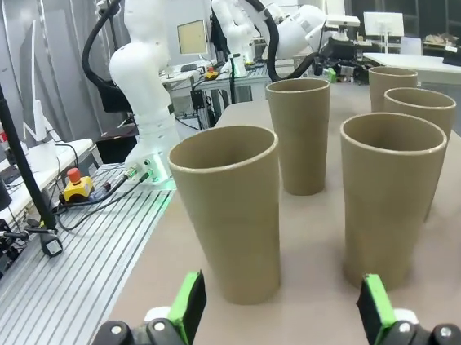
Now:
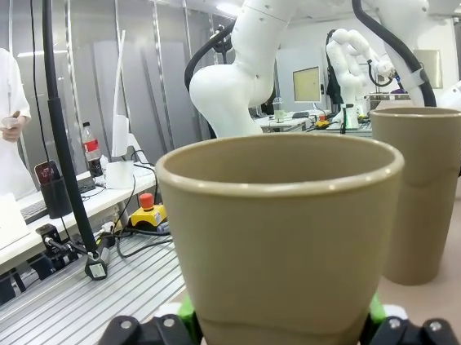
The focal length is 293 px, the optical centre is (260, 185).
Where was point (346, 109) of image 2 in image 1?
[233, 59]
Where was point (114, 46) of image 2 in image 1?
[1, 27]
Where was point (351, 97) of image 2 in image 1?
[237, 47]
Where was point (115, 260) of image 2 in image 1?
[63, 234]
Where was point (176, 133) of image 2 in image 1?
[67, 103]
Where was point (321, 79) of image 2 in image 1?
[205, 29]
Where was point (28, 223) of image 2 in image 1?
out of view
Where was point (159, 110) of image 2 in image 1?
[48, 83]
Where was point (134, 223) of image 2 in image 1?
[67, 198]
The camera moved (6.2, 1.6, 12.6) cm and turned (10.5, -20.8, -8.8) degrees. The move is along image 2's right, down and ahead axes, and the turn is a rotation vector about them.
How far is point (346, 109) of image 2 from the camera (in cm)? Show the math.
In image 1: (233, 59)
Lens distortion: too large to triangulate
Estimated depth ≈ 211.3 cm
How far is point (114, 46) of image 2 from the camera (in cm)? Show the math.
In image 1: (1, 27)
Lens distortion: too large to triangulate
Estimated depth ≈ 288.8 cm
